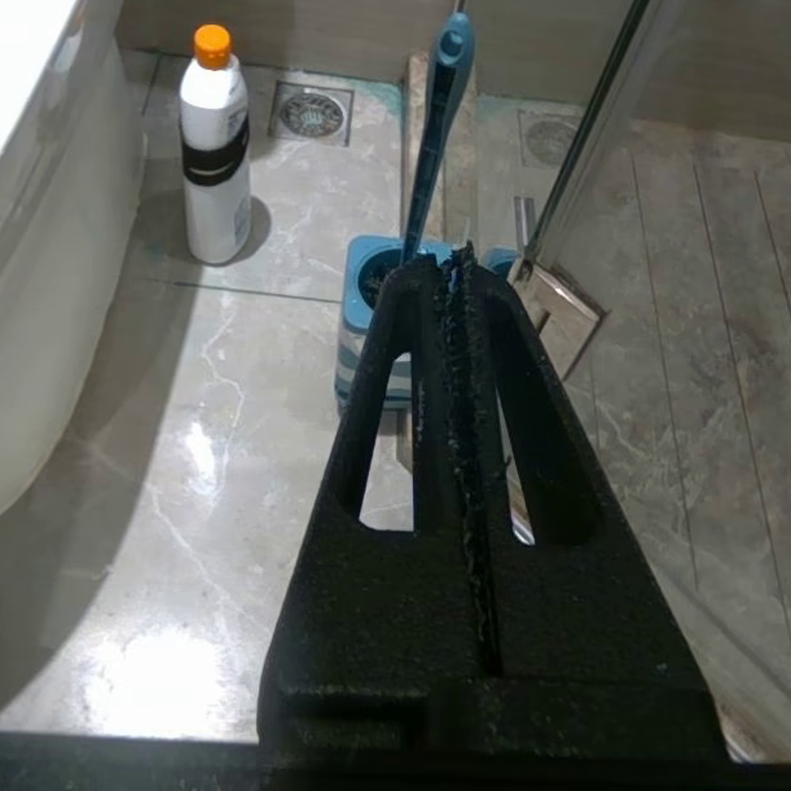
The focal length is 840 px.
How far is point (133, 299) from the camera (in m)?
0.807
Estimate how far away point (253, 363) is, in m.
0.792
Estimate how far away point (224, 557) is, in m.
0.686
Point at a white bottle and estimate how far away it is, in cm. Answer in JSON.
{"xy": [212, 80], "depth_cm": 66.3}
